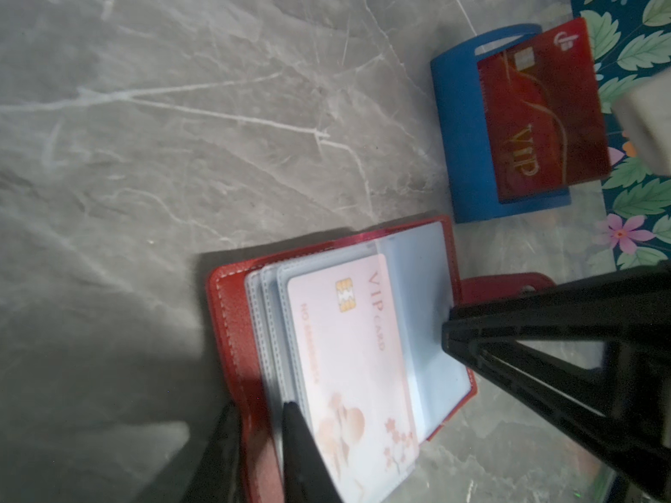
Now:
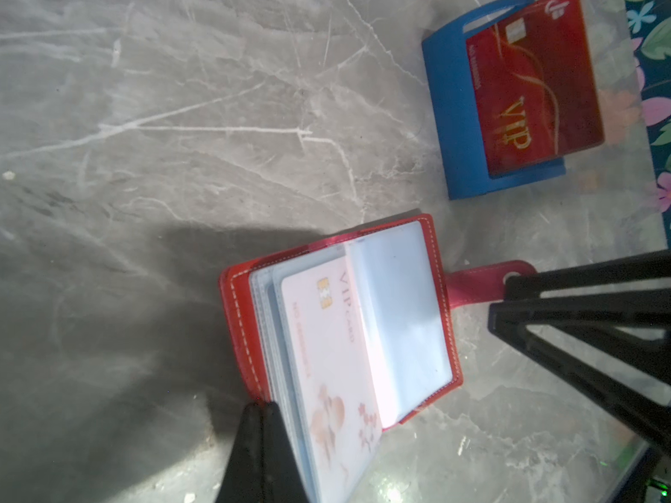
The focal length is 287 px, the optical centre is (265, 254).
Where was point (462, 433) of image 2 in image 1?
[470, 477]
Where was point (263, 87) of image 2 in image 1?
[280, 77]
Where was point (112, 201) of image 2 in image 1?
[89, 189]
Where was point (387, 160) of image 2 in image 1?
[401, 175]
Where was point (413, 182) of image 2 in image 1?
[423, 202]
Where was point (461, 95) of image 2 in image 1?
[471, 117]
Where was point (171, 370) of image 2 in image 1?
[156, 422]
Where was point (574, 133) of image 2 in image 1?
[579, 165]
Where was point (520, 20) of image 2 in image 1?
[529, 48]
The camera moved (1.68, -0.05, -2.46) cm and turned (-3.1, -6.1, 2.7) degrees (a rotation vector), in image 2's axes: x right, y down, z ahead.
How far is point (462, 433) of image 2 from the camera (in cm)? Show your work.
Match in image 1: (470, 477)
Lens distortion: small, but non-square pixels can throw off triangulation
Depth by eye ~ 18.9 cm
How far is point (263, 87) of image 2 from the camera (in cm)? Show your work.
Match in image 1: (280, 77)
Lens distortion: small, but non-square pixels can throw off triangulation
Depth by eye ~ 14.3 cm
